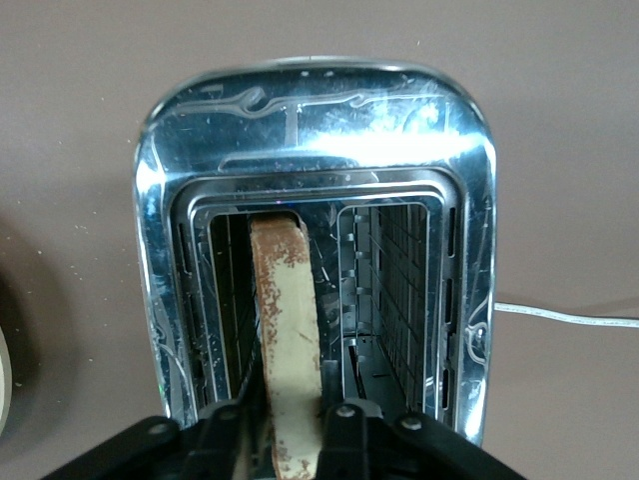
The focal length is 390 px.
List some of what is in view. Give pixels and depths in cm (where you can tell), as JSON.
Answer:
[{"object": "white cord", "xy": [559, 316]}, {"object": "toast", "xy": [285, 310], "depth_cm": 12.9}]

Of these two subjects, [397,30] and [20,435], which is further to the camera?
[20,435]

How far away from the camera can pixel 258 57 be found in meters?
0.301

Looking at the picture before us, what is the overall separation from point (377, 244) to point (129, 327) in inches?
9.80

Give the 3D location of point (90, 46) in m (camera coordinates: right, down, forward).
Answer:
(-0.178, -0.150, 0.294)

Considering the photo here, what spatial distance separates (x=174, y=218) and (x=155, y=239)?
0.038 ft

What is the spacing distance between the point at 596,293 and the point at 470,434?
267 mm

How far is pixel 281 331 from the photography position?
13.0cm

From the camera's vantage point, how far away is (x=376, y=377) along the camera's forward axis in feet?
0.803

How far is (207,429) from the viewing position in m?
0.111

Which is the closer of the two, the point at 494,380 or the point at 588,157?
the point at 588,157

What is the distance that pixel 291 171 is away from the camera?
14.5 centimetres

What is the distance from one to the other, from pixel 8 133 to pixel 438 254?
0.344 meters

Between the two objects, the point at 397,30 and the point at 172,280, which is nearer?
the point at 172,280

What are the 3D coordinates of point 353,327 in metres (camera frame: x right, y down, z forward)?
(0.022, 0.058, 0.264)

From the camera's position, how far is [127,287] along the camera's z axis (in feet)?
1.120

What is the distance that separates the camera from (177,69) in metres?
0.300

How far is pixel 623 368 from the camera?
0.387 metres
